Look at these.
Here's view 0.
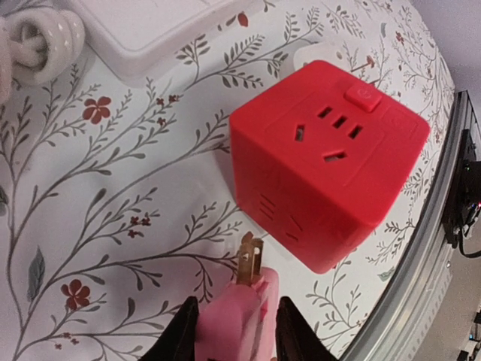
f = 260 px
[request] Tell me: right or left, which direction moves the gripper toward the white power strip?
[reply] left
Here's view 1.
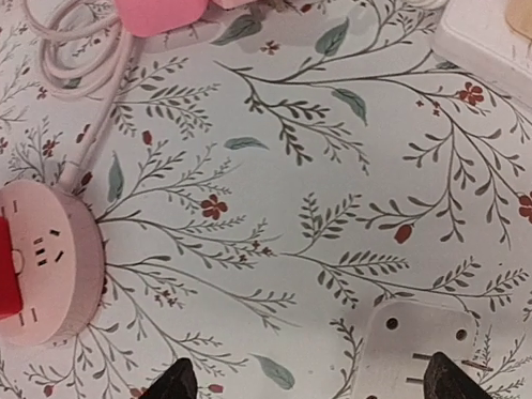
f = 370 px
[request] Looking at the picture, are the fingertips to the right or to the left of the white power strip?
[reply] left
